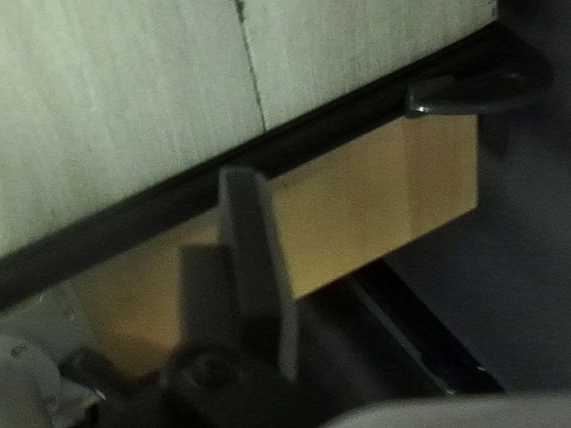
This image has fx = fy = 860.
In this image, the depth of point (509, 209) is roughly 71.5 cm.
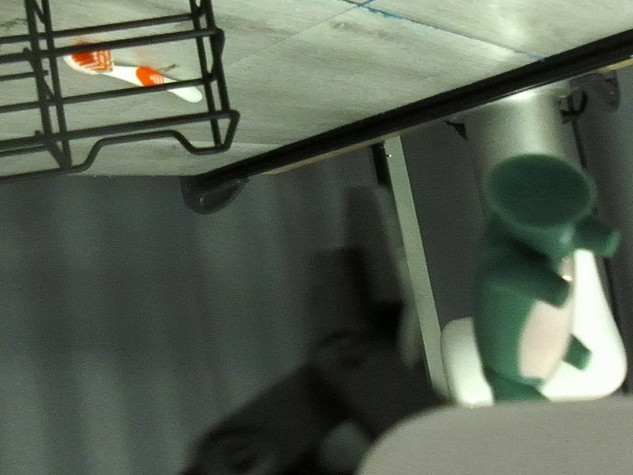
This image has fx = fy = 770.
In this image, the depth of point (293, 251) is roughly 111.4 cm.
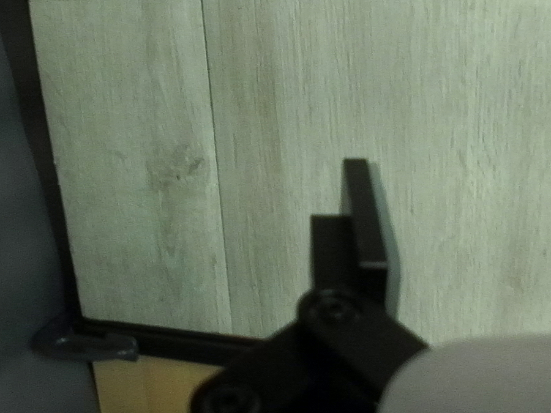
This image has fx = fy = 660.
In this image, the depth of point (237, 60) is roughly 50.2 cm.
